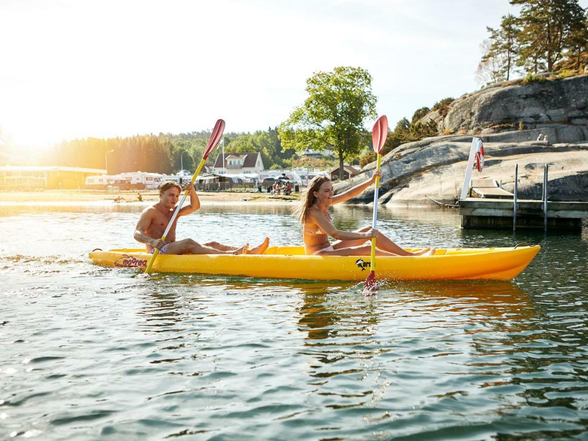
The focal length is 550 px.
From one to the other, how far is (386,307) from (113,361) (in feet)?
11.7

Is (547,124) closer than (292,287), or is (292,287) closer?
(292,287)

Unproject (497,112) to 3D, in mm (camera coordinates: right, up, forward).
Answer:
(15803, 8364, 42546)

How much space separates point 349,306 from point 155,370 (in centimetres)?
314

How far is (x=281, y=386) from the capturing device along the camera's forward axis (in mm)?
4495

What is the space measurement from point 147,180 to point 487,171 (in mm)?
49312

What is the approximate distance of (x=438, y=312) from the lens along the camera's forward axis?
6.96 metres

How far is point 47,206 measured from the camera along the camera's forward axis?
36.1m

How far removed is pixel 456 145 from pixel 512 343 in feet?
113

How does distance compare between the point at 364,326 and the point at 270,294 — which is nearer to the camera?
the point at 364,326

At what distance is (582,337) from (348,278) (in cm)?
370

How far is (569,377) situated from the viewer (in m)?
4.56

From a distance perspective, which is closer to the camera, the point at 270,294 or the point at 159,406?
the point at 159,406

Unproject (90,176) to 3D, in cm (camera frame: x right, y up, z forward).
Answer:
(-2834, 619, 7725)

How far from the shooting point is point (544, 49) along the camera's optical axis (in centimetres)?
4821

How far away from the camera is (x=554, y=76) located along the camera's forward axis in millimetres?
42552

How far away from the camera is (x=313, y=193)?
8.30 m

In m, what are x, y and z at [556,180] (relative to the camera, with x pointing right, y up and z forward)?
(14.06, 2.16, 29.28)

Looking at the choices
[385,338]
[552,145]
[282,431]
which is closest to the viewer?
[282,431]

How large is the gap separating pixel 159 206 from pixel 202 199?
117ft

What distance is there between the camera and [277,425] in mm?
3790

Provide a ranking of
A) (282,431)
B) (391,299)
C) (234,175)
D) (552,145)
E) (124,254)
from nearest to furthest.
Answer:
(282,431), (391,299), (124,254), (552,145), (234,175)

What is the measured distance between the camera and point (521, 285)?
8.81 meters
